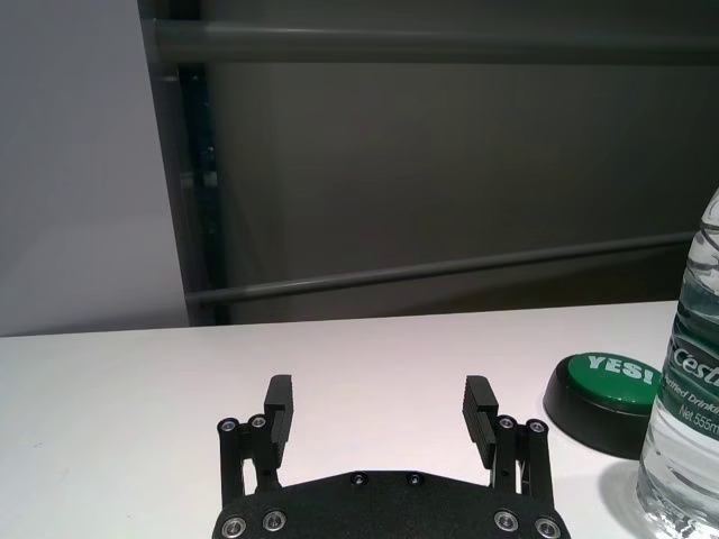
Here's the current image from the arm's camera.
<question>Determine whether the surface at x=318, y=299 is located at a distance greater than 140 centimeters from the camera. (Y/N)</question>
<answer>N.</answer>
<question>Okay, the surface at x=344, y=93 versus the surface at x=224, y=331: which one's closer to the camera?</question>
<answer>In the depth comparison of the surface at x=344, y=93 and the surface at x=224, y=331, the closer one is the surface at x=224, y=331.</answer>
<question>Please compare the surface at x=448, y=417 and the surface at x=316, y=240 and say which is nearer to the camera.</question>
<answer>Between the surface at x=316, y=240 and the surface at x=448, y=417, the nearer to the camera turns out to be the surface at x=448, y=417.</answer>
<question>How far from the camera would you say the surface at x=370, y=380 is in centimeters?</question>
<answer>In this image, the depth of the surface at x=370, y=380 is roughly 35.6 centimeters.</answer>
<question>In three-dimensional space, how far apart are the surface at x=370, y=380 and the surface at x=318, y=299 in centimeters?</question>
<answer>The straight-line distance between the surface at x=370, y=380 and the surface at x=318, y=299 is 36.5 centimeters.</answer>
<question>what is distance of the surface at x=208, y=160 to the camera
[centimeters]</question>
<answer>In this image, the depth of the surface at x=208, y=160 is roughly 58.3 centimeters.</answer>
